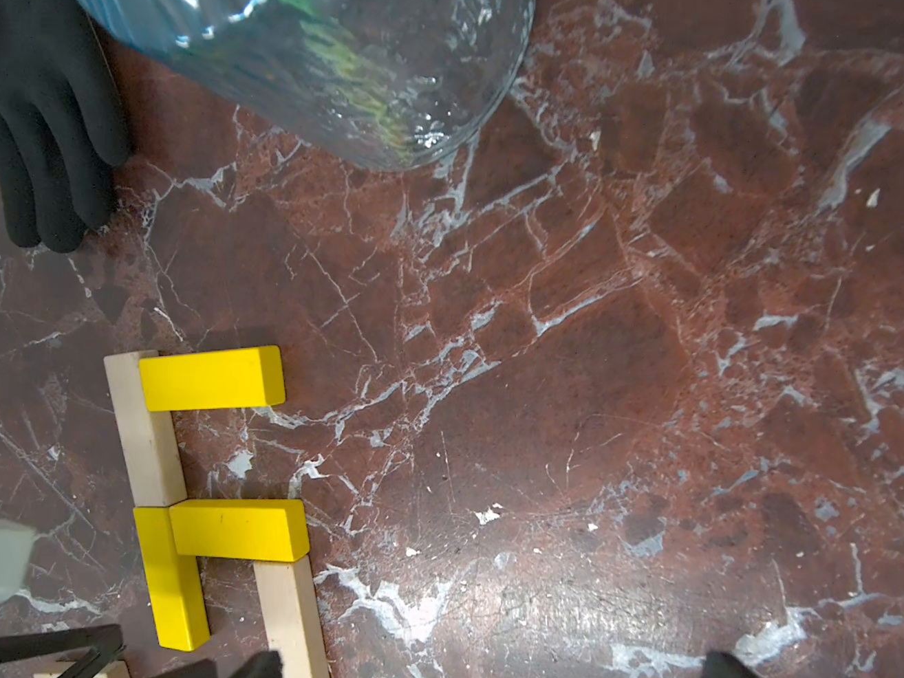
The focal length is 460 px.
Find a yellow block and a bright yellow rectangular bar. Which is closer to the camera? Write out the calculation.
Yellow block: at (226, 379), depth ≈ 25.5 cm
Bright yellow rectangular bar: at (170, 571), depth ≈ 29.5 cm
Compare the depths: 25.5 < 29.5
Answer: yellow block
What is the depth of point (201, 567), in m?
0.309
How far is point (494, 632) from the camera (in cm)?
24.5
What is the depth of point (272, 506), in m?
0.265
